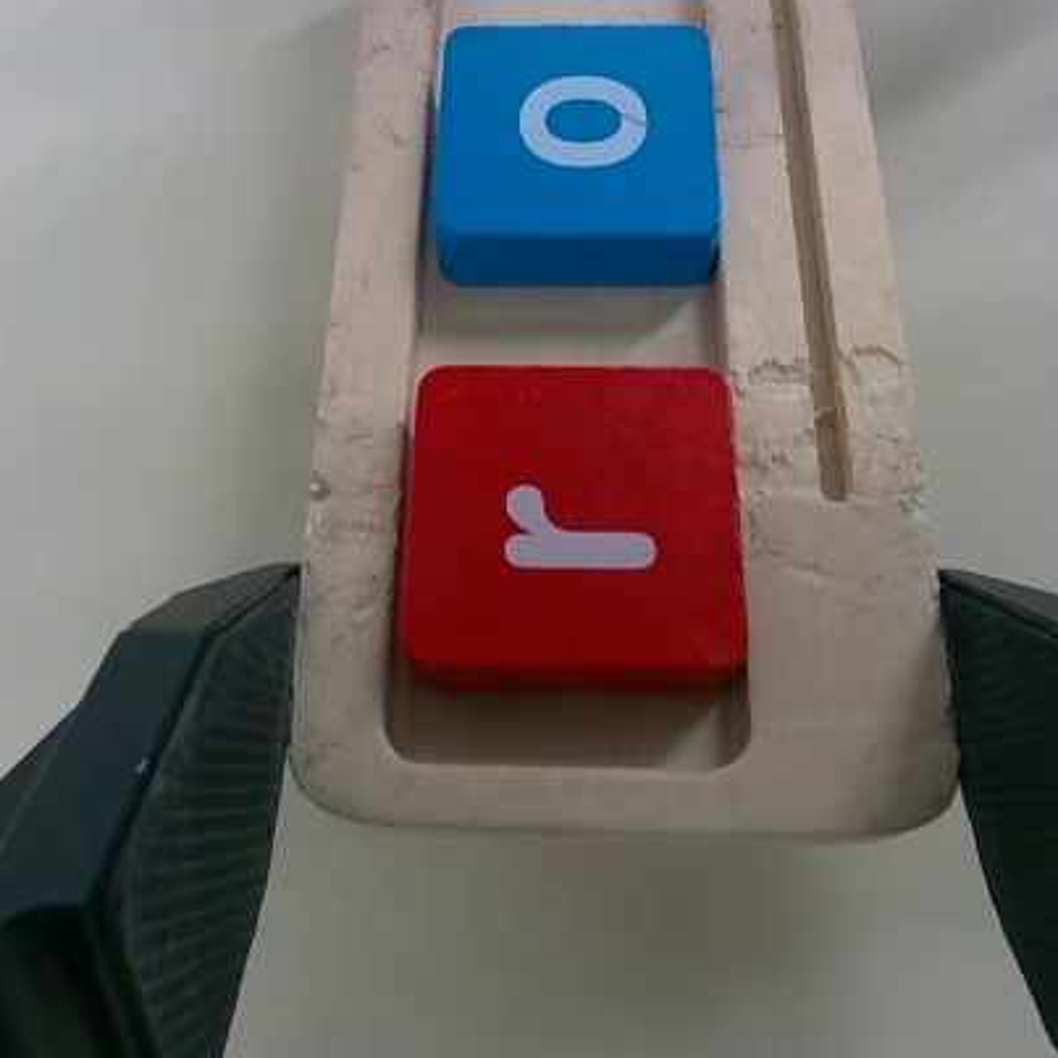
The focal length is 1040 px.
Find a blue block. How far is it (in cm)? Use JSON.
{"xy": [578, 177], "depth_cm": 11.1}
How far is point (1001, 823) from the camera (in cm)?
8.5
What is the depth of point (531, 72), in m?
0.117
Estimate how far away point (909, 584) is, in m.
0.096
